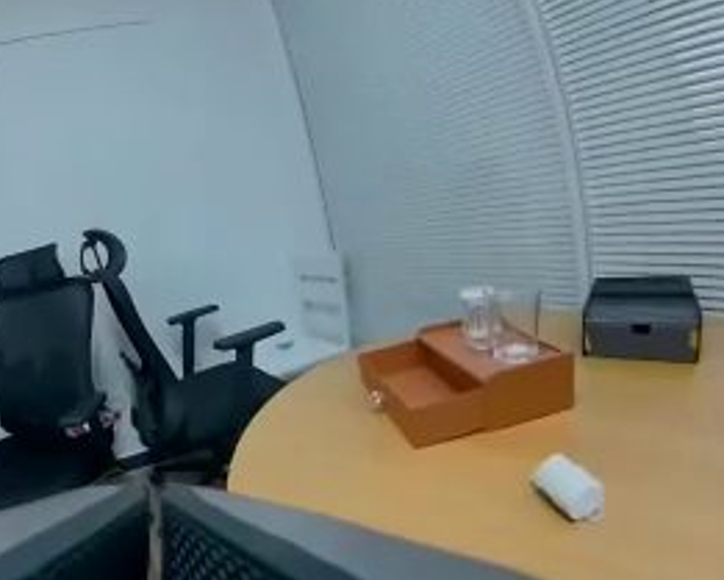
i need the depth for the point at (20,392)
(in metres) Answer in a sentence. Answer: The distance between the lens and the point at (20,392) is 1.158 metres.
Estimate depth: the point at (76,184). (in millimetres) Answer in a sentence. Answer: The z-distance from the camera to the point at (76,184) is 1467 millimetres.
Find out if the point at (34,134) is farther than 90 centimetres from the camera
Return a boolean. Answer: true
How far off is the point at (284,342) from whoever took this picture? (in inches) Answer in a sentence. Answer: The camera sees the point at (284,342) at a depth of 84.1 inches.
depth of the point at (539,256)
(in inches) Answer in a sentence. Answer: Along the camera's viewing axis, the point at (539,256) is 49.9 inches out.
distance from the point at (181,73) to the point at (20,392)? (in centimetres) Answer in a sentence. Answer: The estimated distance from the point at (20,392) to the point at (181,73) is 163.5 centimetres.
